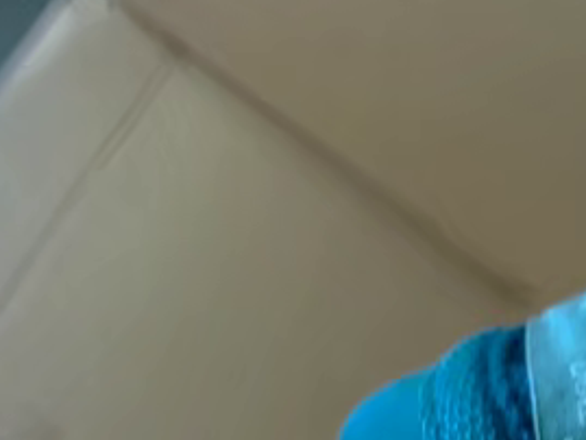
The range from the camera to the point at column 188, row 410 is 41 in.
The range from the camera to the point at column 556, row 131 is 26 in.
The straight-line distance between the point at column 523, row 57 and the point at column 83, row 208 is 25 in.
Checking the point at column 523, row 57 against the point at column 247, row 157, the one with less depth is the point at column 523, row 57.
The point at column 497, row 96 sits 26 in from the camera.
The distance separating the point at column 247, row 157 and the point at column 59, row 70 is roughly 10 in.
